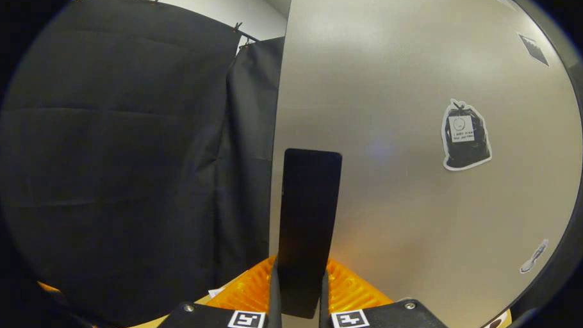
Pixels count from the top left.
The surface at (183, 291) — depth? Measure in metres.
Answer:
0.643
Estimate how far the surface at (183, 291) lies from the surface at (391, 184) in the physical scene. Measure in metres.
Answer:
0.976
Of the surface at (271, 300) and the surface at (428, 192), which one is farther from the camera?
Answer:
surface at (428, 192)
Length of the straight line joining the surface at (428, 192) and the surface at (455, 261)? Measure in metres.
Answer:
0.081
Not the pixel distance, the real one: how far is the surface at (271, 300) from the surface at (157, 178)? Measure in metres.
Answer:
0.778
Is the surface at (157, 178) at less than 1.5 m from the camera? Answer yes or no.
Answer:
yes
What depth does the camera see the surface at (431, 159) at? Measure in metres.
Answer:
0.122
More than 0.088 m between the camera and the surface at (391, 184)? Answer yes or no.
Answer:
yes
